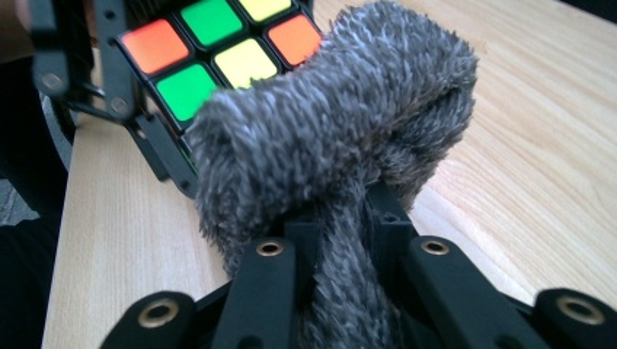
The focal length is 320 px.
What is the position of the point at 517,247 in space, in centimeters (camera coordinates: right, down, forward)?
(13.0, 4.6, 19.5)

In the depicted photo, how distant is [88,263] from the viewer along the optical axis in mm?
194

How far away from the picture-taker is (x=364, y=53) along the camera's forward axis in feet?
0.257

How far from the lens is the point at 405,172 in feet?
0.316

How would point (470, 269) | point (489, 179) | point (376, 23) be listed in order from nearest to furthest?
point (470, 269) < point (376, 23) < point (489, 179)

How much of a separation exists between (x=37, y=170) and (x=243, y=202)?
40.8 centimetres

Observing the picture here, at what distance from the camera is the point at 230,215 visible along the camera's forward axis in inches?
3.09

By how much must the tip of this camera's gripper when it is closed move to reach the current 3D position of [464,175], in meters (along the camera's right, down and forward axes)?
(0.108, -0.006, 0.122)

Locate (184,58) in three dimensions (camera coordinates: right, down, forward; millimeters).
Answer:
(-45, -42, 116)

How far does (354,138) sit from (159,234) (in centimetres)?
17.5

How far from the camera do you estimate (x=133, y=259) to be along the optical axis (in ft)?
0.640

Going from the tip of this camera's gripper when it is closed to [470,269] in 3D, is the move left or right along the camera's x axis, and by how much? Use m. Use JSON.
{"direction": "right", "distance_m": 0.023}

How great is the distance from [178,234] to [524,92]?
1.071 ft

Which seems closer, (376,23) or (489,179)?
(376,23)

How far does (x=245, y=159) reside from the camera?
0.069 metres

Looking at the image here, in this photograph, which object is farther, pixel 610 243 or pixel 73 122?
pixel 73 122

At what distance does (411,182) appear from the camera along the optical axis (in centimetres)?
10.5

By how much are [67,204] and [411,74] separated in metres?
0.247

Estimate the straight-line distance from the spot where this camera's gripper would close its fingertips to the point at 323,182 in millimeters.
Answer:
35

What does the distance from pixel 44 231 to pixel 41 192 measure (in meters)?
0.124

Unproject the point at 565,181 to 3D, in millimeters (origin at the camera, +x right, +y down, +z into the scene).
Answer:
(187, 5, 228)

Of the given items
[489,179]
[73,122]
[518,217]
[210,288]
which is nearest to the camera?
[210,288]

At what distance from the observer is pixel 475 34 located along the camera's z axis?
37.4 centimetres

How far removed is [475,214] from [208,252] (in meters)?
0.176

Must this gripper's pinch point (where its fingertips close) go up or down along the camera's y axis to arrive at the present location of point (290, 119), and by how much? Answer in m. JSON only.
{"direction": "up", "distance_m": 0.019}

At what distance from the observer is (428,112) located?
0.090 m

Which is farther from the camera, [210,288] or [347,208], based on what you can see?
[210,288]
